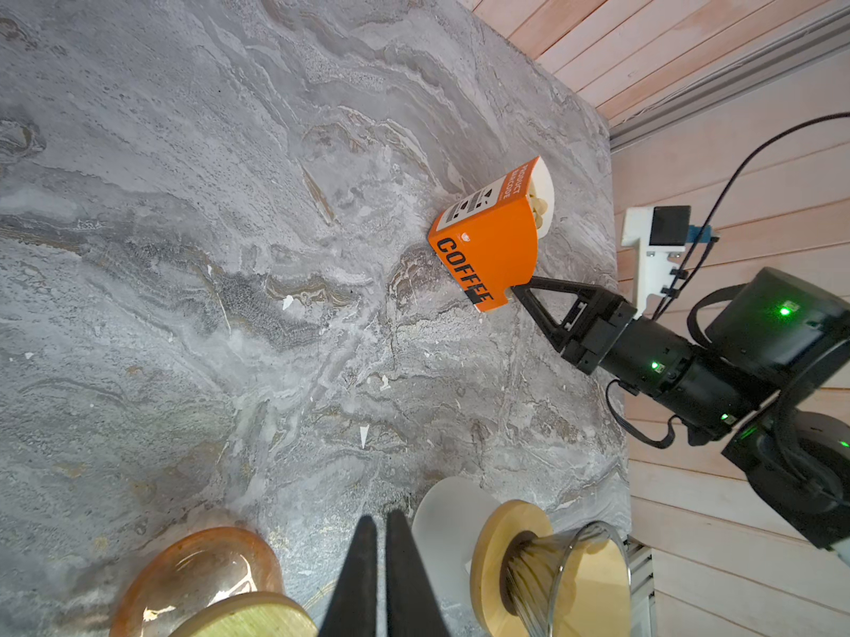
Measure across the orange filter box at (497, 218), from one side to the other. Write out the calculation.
Actual span ~ 9.1 cm
Edges: (478, 190), (534, 270)
Span in pixels = sqrt((534 - 478)**2 + (270 - 190)**2) = 98 px
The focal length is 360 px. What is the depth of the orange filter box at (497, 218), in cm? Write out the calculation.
Distance = focal length * actual span / span in pixels = 360 * 9.1 / 98 = 33.4 cm
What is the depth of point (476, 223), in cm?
33.9
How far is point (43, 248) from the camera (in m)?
0.215
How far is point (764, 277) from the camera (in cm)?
26.3
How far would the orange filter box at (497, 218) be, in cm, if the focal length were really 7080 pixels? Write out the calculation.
Distance = focal length * actual span / span in pixels = 7080 * 9.1 / 98 = 657.4 cm
